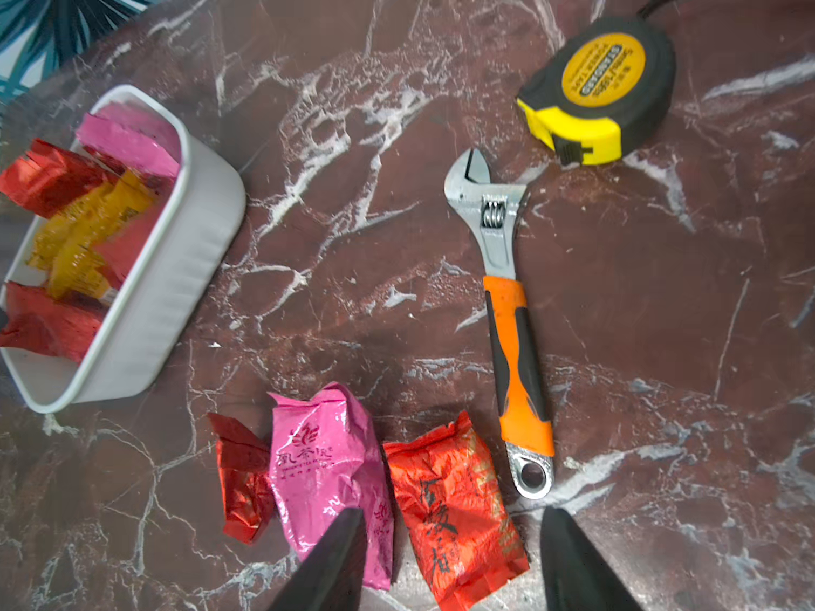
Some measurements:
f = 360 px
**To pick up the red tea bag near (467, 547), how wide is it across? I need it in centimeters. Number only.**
5.5

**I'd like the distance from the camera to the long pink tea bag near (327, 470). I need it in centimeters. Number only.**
21.0

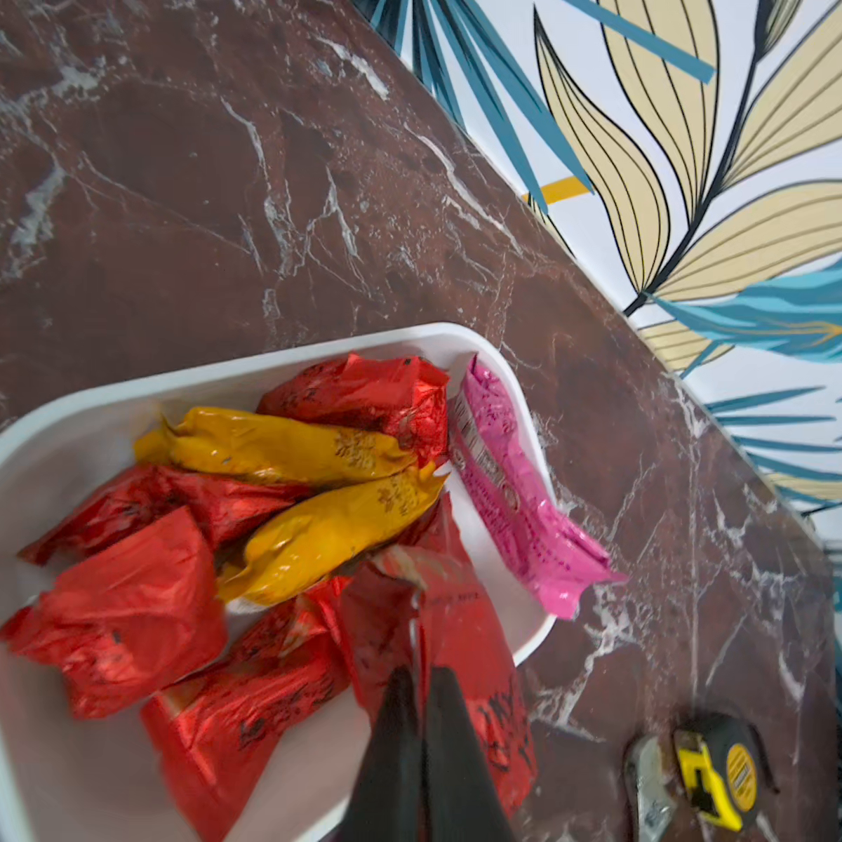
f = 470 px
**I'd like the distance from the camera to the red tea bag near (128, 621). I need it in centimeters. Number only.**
15.2

